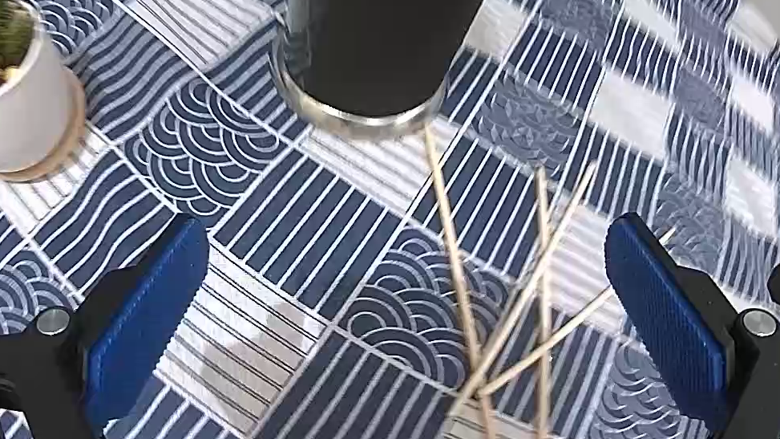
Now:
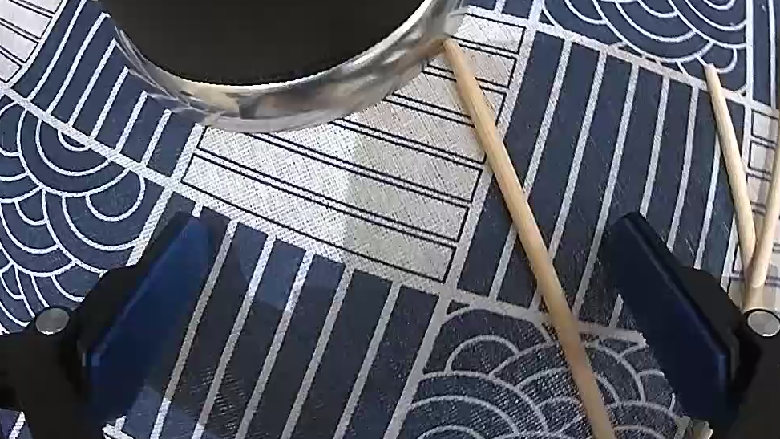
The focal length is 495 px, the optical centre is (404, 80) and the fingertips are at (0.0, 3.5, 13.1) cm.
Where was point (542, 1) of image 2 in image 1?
[470, 121]
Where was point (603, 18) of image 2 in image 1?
[495, 135]
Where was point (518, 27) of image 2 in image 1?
[456, 129]
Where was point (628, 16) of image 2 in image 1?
[508, 136]
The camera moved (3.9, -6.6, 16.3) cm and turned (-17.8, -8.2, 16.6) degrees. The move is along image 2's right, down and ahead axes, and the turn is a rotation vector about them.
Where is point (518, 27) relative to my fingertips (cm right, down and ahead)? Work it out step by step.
Match in image 1: (456, 129)
Lens distortion: small
Corrected for the turn = (456, 129) rotated by (17.8, 8.2, -16.6) degrees = (520, -54)
Parallax in y = -54 − 27 = -81 px
Pixels from centre = -54 − 80 = -134 px
Depth = (focal length × move down − pixels from centre × move ahead) / parallax = (495 × (-6.6) − (-134) × 16.3) / (-81) = (-3267 − (-2184.2)) / (-81) = -1082.8 / (-81) = 13.4 cm
Right of the camera = (x − centre x) × depth / focal length = (518 − 404) × 13.4 / 495 = 3.1 cm
Down from the camera = (y − centre y) × depth / focal length = (27 − 80) × 13.4 / 495 = -1.4 cm
Offset = (right, down, depth) − fingertips = (3.1, -1.4, 13.4) − (0.0, 3.5, 13.1) = (3.1, -4.9, 0.3) cm
Would closing now pinch that exact spot? no
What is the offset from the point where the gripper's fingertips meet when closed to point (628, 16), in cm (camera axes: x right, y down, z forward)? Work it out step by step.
Match in image 1: (508, 136)
Lens distortion: too large to triangulate
Depth ≈ 13.8 cm
Right of the camera ≈ 6.8 cm
Down from the camera ≈ -2.0 cm
Offset = (right, down, depth) − fingertips = (6.8, -2.0, 13.8) − (0.0, 3.5, 13.1) = (6.8, -5.5, 0.7) cm
Would closing now pinch that exact spot? no
